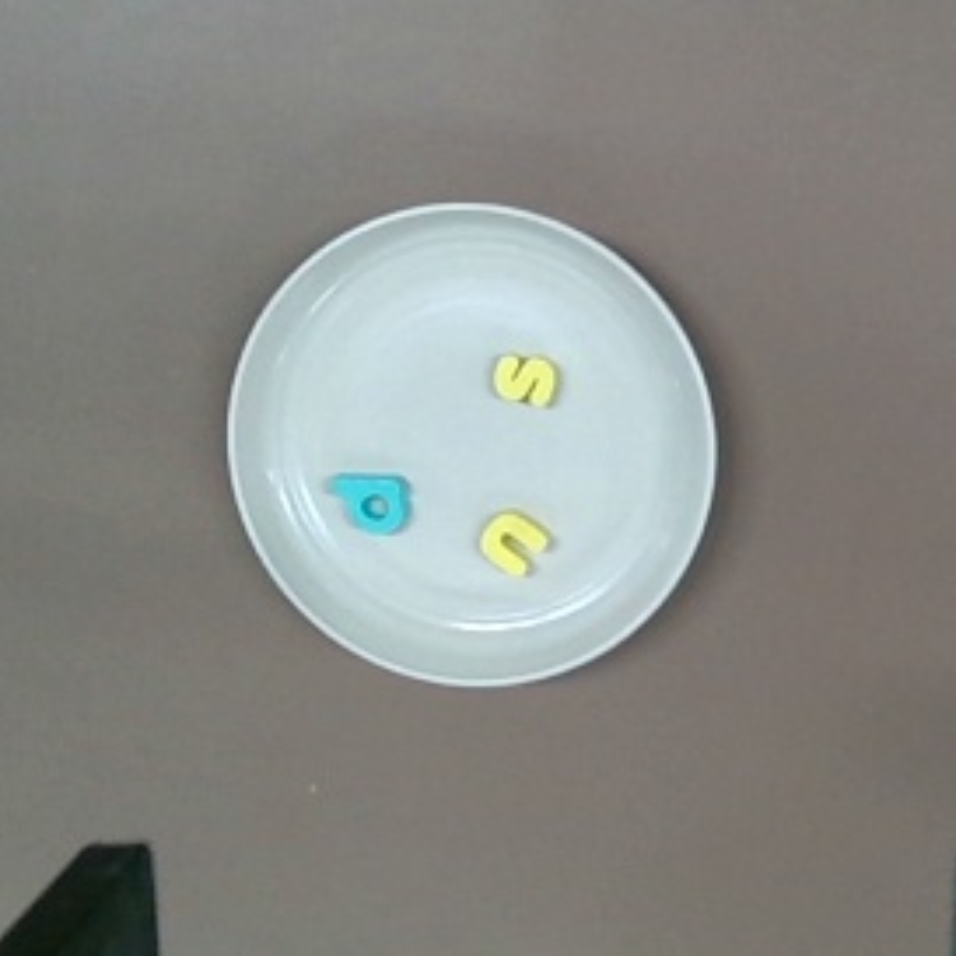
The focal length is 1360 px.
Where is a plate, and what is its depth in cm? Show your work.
Location: (474, 435)
Edge pixels: (229, 444), (712, 444)
Size in pixels = 712 - 229 = 483 px
Physical size ≈ 19.8 cm
Depth = focal length · physical size / size in pixels = 1360 · 19.8 / 483 = 55.8 cm
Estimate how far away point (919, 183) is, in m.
0.54
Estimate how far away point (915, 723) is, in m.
0.57
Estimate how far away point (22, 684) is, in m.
0.60
